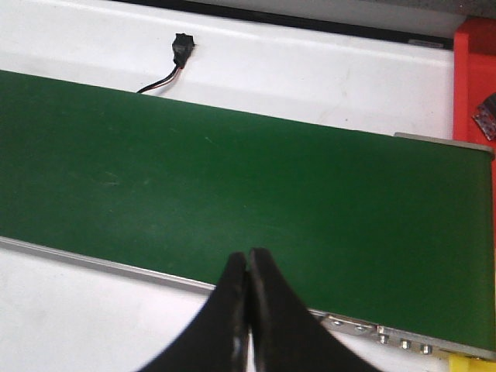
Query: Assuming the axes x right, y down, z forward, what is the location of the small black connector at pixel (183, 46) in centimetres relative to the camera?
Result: -7.1, -15.0, 43.8
